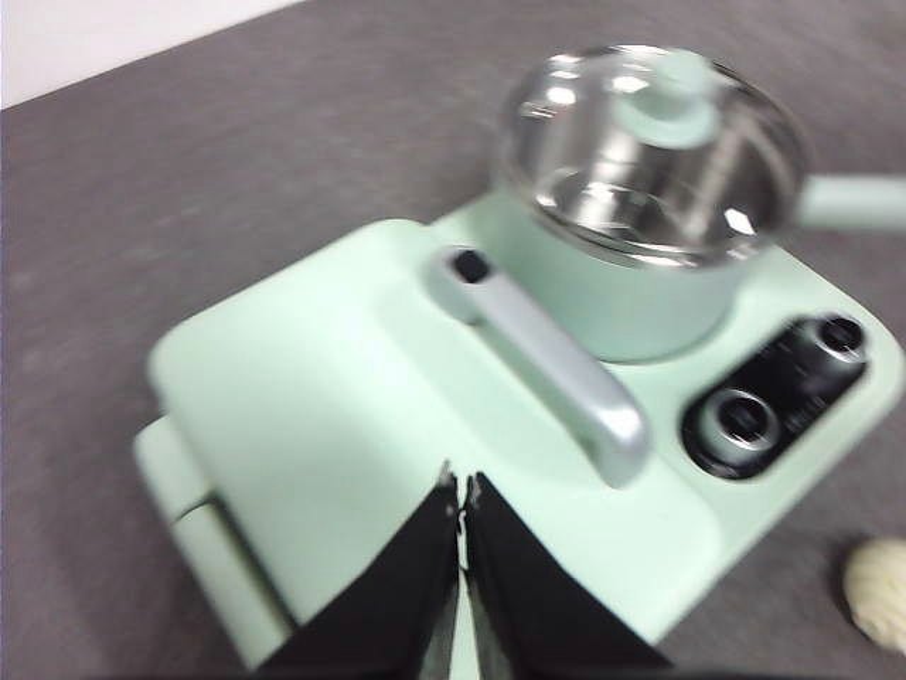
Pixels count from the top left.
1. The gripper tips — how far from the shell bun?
Approximately 30.4 cm.
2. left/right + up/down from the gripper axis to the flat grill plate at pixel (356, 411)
5.2 cm to the left and 6.7 cm down.
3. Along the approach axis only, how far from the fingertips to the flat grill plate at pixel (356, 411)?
Approximately 16.9 cm.
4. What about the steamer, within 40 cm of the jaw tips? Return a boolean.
True
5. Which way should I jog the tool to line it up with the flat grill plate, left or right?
Left.
